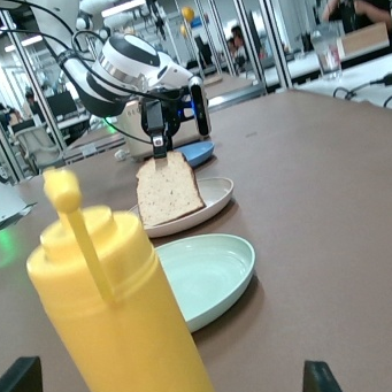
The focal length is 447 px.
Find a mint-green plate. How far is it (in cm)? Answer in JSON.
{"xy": [208, 270], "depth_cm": 50.2}
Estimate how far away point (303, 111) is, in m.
1.248
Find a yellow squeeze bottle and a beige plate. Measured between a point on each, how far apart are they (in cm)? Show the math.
Yellow squeeze bottle: at (131, 352), depth: about 21.9 cm
Beige plate: at (215, 204), depth: about 67.0 cm
Offset across the image: about 9.3 cm
Depth offset = 67.0 - 21.9 = 45.1 cm
Distance = sqrt(offset across the image^2 + depth offset^2) = sqrt(9.3^2 + 45.1^2) = 46.0 cm
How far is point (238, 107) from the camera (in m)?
1.718
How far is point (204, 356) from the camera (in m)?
0.371
